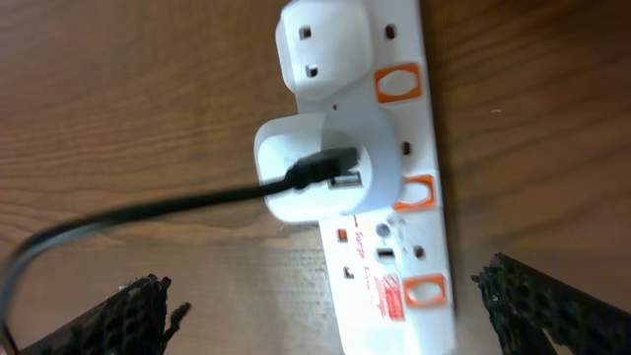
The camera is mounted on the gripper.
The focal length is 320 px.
(1) hand lined up w/ the white adapter at (x=292, y=137) to within 5 centimeters? Write 1 for yes and 0 for no.
Solution: 1
(2) Robot self-check: advance 3.1 centimeters in gripper direction; still short of the white adapter at (x=292, y=137)? Write 1 for yes and 0 for no.
Solution: 1
(3) What offset, measured in the gripper's frame, separates the fingertips from the white plug at (x=322, y=30)?
Solution: right: 0.4 centimeters, up: 7.1 centimeters, forward: 9.5 centimeters
